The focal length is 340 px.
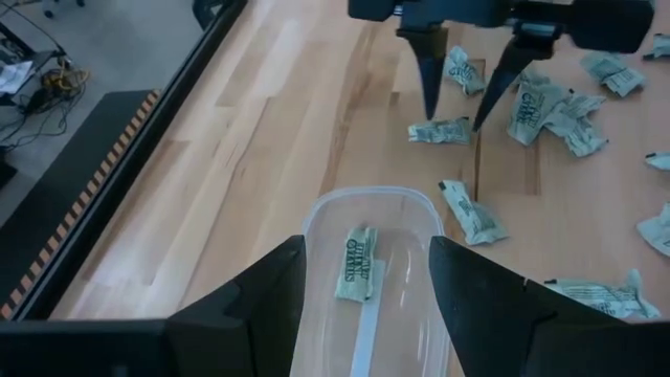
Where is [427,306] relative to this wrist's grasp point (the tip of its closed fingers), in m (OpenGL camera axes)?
(0.050, -0.058, -0.118)

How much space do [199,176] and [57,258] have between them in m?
0.153

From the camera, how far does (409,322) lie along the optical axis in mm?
225

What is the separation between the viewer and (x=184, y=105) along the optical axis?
1.414 ft

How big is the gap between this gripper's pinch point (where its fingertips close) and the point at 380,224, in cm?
16.2

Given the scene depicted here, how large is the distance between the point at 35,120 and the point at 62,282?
2825 millimetres

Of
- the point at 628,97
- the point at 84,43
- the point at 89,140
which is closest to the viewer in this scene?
the point at 628,97

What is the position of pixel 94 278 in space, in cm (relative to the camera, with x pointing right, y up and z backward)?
(-23.2, -8.3, -32.0)

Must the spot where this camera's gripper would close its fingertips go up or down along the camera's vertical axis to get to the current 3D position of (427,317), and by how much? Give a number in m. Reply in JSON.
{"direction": "down", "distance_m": 0.064}

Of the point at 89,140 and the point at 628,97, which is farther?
the point at 89,140

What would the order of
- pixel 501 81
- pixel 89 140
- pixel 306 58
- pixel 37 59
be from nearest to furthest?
pixel 501 81 → pixel 306 58 → pixel 89 140 → pixel 37 59

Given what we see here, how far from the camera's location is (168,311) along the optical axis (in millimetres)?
280

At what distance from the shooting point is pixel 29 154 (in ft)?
7.036

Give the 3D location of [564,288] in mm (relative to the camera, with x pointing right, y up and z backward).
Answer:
(139, -59, -206)

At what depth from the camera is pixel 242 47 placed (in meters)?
0.465

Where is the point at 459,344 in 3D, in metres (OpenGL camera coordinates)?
(0.031, -0.039, -0.086)

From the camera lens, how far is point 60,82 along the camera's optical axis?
247.9 cm

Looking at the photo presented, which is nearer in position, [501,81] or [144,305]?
[501,81]

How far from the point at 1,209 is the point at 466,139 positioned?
2600 millimetres

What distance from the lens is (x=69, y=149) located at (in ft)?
6.612

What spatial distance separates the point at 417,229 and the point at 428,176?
1.95 inches

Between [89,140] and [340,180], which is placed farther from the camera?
[89,140]

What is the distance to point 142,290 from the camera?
0.975ft

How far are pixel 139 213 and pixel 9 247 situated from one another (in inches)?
78.04

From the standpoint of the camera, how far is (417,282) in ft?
0.778

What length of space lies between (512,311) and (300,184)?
0.259 meters

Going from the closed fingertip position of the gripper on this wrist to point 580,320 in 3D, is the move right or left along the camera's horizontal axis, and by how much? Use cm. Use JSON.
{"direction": "right", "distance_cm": 3.1}
